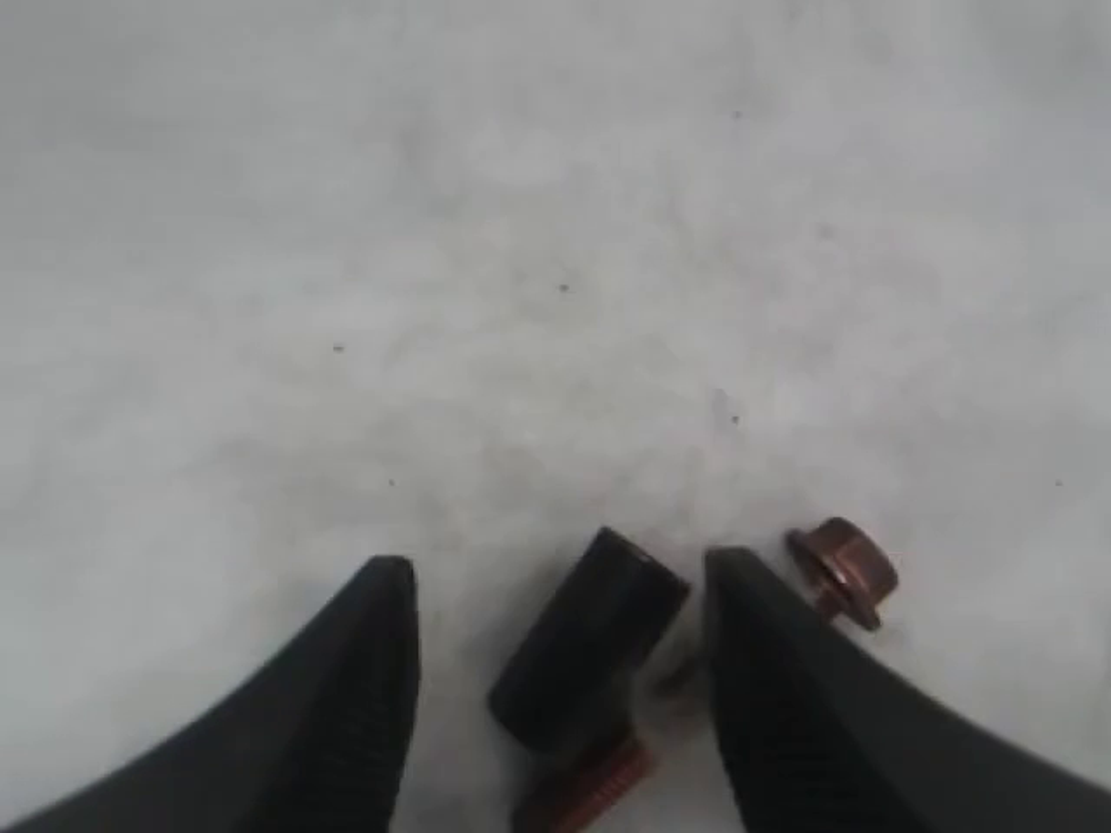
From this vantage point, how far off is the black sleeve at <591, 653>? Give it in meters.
Close to 0.133 meters.
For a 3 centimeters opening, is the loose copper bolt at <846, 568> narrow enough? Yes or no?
Yes
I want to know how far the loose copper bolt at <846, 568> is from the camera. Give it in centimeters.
The loose copper bolt at <846, 568> sits about 14.0 centimeters away.
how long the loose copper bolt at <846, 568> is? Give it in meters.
I'd guess 0.019 meters.
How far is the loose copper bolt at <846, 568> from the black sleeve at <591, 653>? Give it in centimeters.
Close to 4.4 centimeters.
